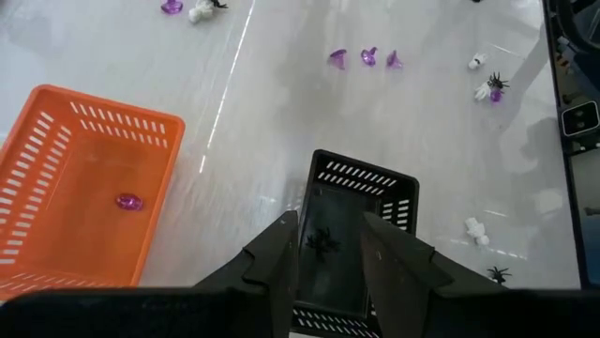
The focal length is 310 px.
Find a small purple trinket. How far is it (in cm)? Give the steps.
Location: (129, 202)
Edges: (115, 200), (141, 203)
Apparent size = √((141 - 115)² + (203 - 200)²) = 26 px
Actual size ≈ 2.3 cm
Depth = focal length · actual size / apparent size = 310 · 2.3 / 26 = 27.4 cm
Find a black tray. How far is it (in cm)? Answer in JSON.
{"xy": [352, 188], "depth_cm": 33.3}
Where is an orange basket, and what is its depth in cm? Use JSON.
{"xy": [90, 149], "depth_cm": 28.0}
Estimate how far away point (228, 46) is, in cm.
35.1
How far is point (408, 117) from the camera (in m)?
0.391
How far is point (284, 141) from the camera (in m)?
0.337
